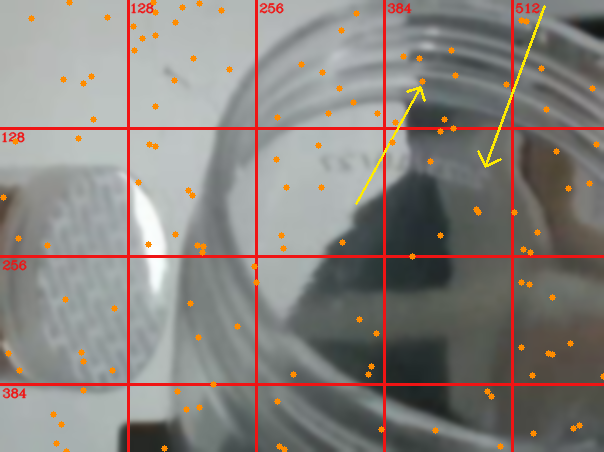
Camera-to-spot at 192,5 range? ~63.2cm
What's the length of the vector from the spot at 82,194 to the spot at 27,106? ~17.6cm
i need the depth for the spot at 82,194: ~35.8cm
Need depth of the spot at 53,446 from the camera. ~53.9cm
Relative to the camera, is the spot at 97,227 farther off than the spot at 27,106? no
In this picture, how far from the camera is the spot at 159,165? ~60.7cm
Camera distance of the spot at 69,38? ~54.7cm
